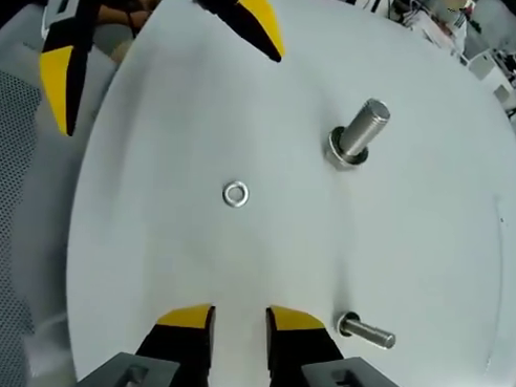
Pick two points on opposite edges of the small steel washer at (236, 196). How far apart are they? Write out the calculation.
True size ~ 1.9 cm
Edges: (230, 183), (241, 206)
Size in pixels = sqrt((241 - 230)**2 + (206 - 183)**2) = 25 px
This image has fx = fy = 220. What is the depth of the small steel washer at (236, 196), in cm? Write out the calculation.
Depth = focal length * true size / size in pixels = 220 * 1.9 / 25 = 16.7 cm
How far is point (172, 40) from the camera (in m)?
0.21
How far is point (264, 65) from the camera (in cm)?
19.6
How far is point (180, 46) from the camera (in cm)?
20.9
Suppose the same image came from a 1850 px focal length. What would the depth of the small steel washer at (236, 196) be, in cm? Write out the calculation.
Depth = focal length * true size / size in pixels = 1850 * 1.9 / 25 = 140.6 cm
